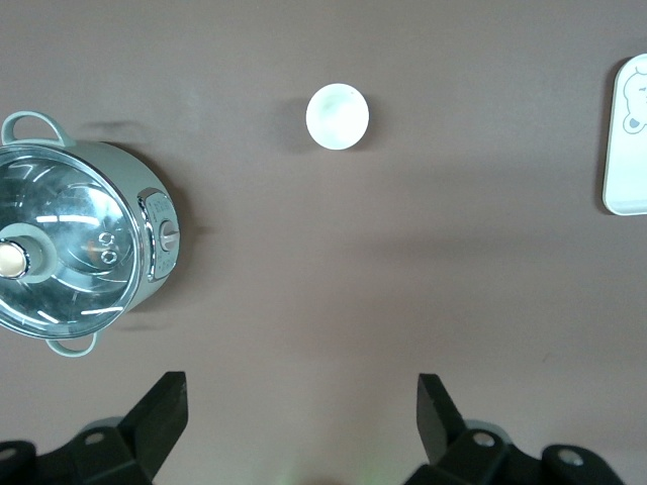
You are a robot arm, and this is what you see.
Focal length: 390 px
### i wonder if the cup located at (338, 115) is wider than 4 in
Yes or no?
no

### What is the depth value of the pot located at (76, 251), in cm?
Around 52.3 cm.

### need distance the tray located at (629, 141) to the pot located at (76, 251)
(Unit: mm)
About 790 mm, straight-line.

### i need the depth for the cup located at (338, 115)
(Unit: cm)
Somewhere near 49.5 cm.

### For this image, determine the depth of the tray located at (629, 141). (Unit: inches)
The camera is 22.1 in from the tray located at (629, 141).

